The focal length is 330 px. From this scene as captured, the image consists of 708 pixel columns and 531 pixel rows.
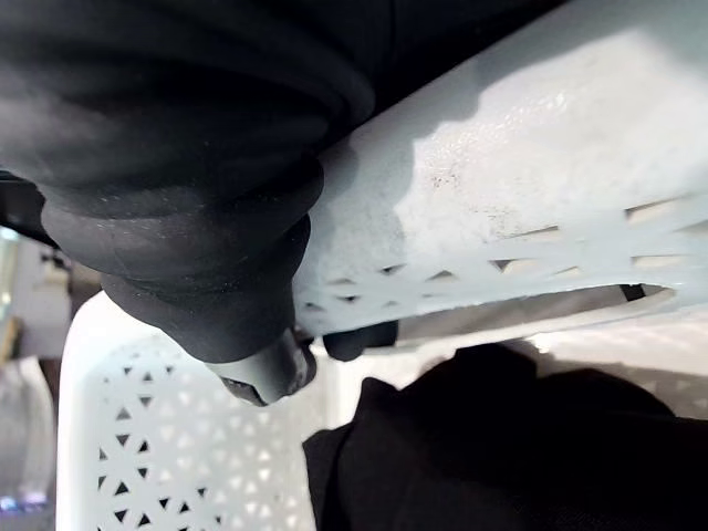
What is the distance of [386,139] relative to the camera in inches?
2.60

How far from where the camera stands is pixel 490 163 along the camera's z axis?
6.2cm

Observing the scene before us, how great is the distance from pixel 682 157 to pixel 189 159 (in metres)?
0.075

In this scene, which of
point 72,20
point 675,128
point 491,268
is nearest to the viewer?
point 72,20

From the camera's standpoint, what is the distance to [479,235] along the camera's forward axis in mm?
69

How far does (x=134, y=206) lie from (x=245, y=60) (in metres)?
0.025

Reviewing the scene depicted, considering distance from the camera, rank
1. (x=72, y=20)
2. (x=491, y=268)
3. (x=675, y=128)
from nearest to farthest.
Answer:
(x=72, y=20) < (x=675, y=128) < (x=491, y=268)

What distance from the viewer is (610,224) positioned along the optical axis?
0.063 metres

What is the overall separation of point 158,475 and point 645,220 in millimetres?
206

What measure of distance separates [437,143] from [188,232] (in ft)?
0.153

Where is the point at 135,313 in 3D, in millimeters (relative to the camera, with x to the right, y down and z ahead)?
(-42, 7, 67)

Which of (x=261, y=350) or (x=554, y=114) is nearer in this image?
(x=554, y=114)

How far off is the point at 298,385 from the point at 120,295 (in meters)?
0.050

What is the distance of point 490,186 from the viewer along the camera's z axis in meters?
0.063

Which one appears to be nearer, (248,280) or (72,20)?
(72,20)

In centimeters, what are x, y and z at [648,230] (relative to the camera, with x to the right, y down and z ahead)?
(5.9, -0.9, 6.4)

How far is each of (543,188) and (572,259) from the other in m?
0.021

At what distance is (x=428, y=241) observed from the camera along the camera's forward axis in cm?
7.3

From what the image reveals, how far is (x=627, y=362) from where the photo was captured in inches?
6.45

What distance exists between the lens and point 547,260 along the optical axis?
72 mm

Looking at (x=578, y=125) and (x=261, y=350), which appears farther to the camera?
(x=261, y=350)

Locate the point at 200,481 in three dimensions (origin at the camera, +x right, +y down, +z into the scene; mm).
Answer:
(-76, 107, 176)

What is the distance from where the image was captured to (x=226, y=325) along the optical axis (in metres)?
0.069
